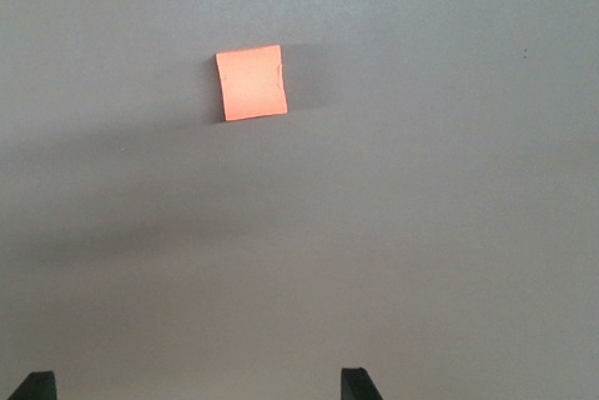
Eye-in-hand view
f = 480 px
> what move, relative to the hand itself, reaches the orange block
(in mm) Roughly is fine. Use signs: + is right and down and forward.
[+33, -146, +317]
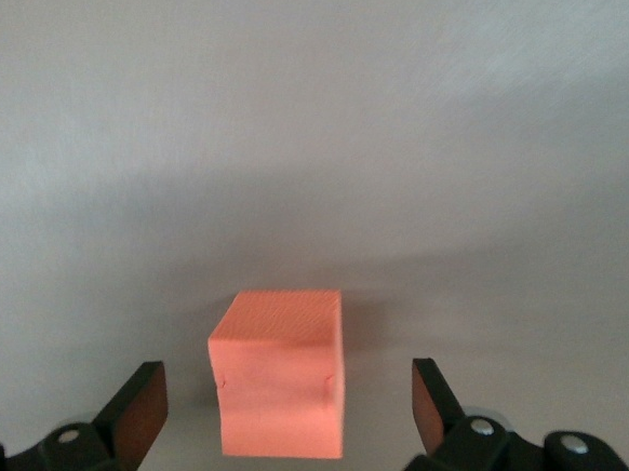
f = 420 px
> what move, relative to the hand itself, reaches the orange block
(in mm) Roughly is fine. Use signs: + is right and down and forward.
[-6, -3, +17]
